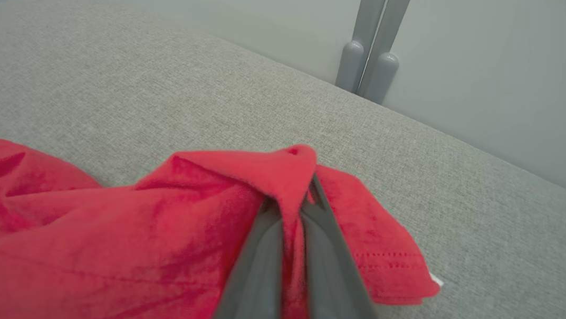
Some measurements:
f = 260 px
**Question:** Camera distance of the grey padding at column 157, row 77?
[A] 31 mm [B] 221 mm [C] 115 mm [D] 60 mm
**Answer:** [B] 221 mm

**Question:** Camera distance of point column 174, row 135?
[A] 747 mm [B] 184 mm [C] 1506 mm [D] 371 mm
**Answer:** [B] 184 mm

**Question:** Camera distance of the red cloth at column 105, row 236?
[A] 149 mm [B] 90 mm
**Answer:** [B] 90 mm

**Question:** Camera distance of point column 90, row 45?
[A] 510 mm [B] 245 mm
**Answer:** [B] 245 mm

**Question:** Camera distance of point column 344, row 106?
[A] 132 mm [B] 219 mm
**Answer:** [B] 219 mm

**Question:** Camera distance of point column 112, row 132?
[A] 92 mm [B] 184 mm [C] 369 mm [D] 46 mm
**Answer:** [B] 184 mm

